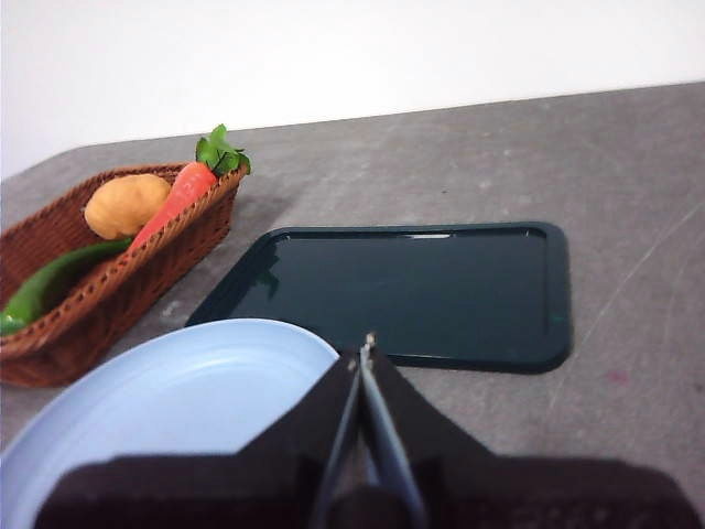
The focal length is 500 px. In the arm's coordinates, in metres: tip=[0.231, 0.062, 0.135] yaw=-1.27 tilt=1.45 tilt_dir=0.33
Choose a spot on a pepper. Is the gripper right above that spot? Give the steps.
Pepper: at (49, 281)
Where the gripper would land: below the picture
Offset right in the picture ~ -0.273 m
Offset up in the picture ~ 0.256 m
Picture right, in the arm's axes = (cos(yaw), sin(yaw)) = (cos(-1.27), sin(-1.27)) = (0.296, -0.955)
Picture up, in the arm's axes = (-sin(yaw), cos(yaw)) = (0.955, 0.296)
Move = offset right * picture right + offset up * picture up = -0.273 * (0.296, -0.955) + 0.256 * (0.955, 0.296) = (0.164, 0.336) m
Goal = tip + move = (0.231, 0.062) + (0.164, 0.336) = (0.395, 0.398) m
Distance to move = sqrt(0.164**2 + 0.336**2) = 0.374 m
Lined up (within 0.02 m)? 0.374 >= 0.02, so no
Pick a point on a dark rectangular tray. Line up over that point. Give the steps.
Dark rectangular tray: at (408, 293)
Where the gripper would land: below the picture
Offset right in the picture ~ 0.015 m
Offset up in the picture ~ 0.209 m
Picture right, in the arm's axes = (cos(yaw), sin(yaw)) = (cos(-1.27), sin(-1.27)) = (0.296, -0.955)
Picture up, in the arm's axes = (-sin(yaw), cos(yaw)) = (0.955, 0.296)
Move = offset right * picture right + offset up * picture up = 0.015 * (0.296, -0.955) + 0.209 * (0.955, 0.296) = (0.204, 0.048) m
Goal = tip + move = (0.231, 0.062) + (0.204, 0.048) = (0.435, 0.110) m
Distance to move = sqrt(0.204**2 + 0.048**2) = 0.210 m
Lined up before moving (within 0.02 m)? 0.210 >= 0.02, so no
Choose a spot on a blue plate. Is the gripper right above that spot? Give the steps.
Blue plate: at (166, 408)
Where the gripper would land: below the picture
Offset right in the picture ~ -0.143 m
Offset up in the picture ~ 0.136 m
Picture right, in the arm's axes = (cos(yaw), sin(yaw)) = (cos(-1.27), sin(-1.27)) = (0.296, -0.955)
Picture up, in the arm's axes = (-sin(yaw), cos(yaw)) = (0.955, 0.296)
Move = offset right * picture right + offset up * picture up = -0.143 * (0.296, -0.955) + 0.136 * (0.955, 0.296) = (0.088, 0.177) m
Goal = tip + move = (0.231, 0.062) + (0.088, 0.177) = (0.319, 0.239) m
Distance to move = sqrt(0.088**2 + 0.177**2) = 0.198 m
Lined up (within 0.02 m)? 0.198 >= 0.02, so no
